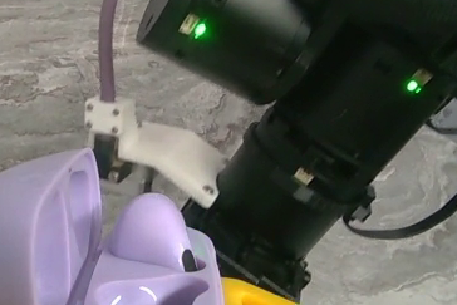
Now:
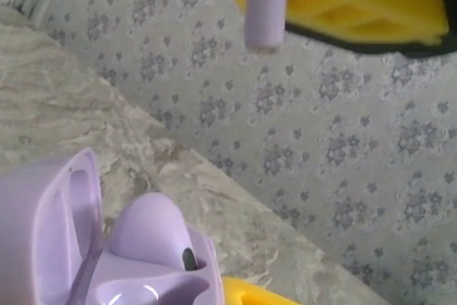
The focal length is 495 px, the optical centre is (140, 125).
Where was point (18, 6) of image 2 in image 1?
out of view
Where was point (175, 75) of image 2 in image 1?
out of view
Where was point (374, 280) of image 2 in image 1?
out of view
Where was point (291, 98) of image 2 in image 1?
out of view
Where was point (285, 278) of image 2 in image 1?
[409, 168]
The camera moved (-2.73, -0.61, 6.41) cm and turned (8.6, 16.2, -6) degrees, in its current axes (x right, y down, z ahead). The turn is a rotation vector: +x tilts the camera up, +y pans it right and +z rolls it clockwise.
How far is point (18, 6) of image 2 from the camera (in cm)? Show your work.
Same point in image 1: out of view, so can't triangulate
Estimated depth ≈ 82.6 cm
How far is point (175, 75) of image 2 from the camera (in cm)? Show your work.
Same point in image 1: out of view, so can't triangulate
Estimated depth ≈ 74.3 cm
